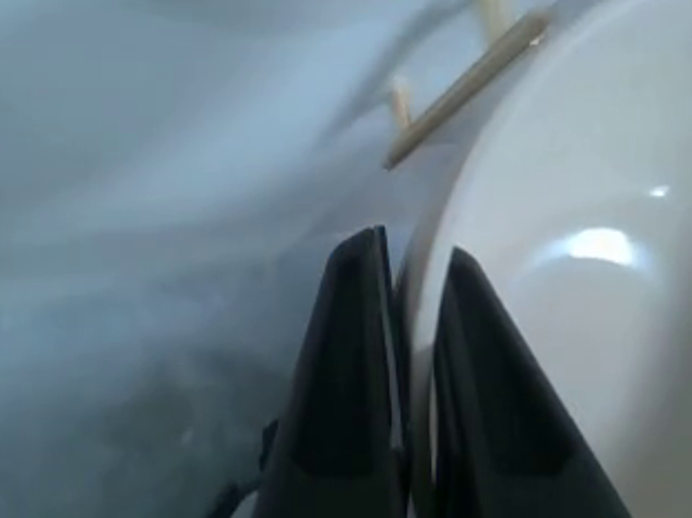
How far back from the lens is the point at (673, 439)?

175 mm.

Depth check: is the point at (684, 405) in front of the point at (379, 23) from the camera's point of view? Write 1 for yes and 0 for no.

1

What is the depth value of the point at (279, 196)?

557 mm.

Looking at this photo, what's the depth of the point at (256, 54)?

286 mm.

